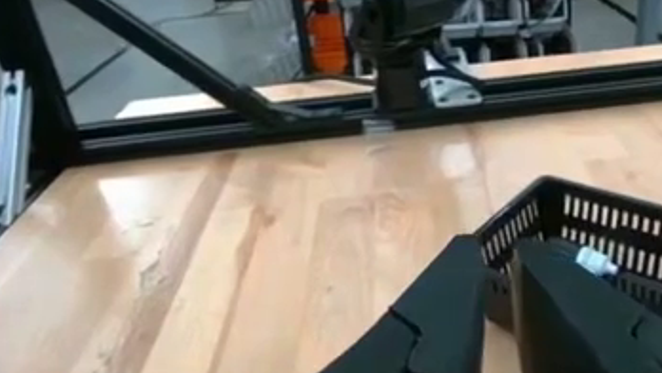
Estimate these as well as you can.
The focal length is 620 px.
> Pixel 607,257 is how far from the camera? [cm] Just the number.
38.0
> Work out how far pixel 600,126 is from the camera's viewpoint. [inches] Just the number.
22.6
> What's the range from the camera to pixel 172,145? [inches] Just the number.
26.4
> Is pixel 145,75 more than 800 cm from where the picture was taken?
No
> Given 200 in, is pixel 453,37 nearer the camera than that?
Yes
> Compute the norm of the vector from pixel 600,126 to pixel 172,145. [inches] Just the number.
17.2
